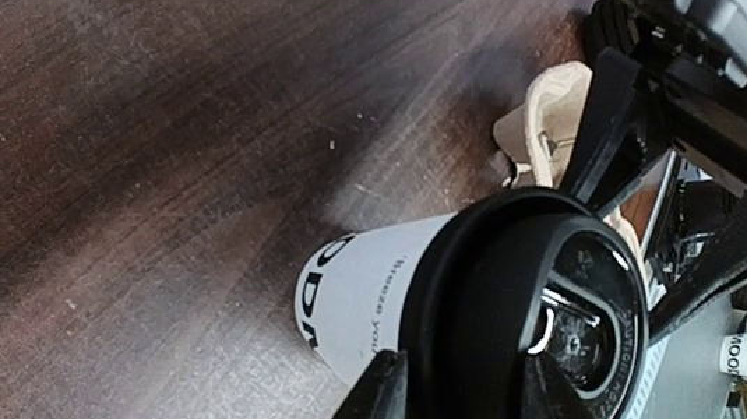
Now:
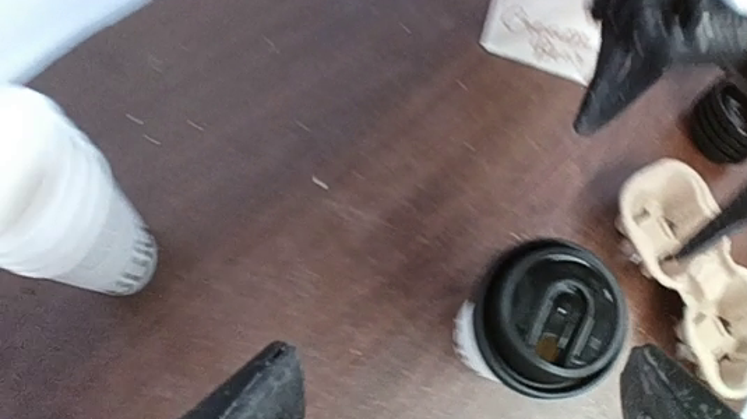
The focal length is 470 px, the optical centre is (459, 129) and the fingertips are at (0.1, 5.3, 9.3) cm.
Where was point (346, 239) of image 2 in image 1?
[72, 70]
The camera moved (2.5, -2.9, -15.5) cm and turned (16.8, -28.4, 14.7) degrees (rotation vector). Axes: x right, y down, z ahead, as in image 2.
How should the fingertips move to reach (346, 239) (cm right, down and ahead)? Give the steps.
Match in image 1: (72, 70)
Lens distortion: too large to triangulate
Estimated depth: about 33.9 cm
Right of the camera: about -8.4 cm
Down from the camera: about 8.2 cm
From the fingertips = (right, down, depth) - fingertips = (-8.4, 8.2, 33.9) - (0.1, 5.3, 9.3) = (-8.5, 2.9, 24.6) cm
Is that point where the fingertips would close? no
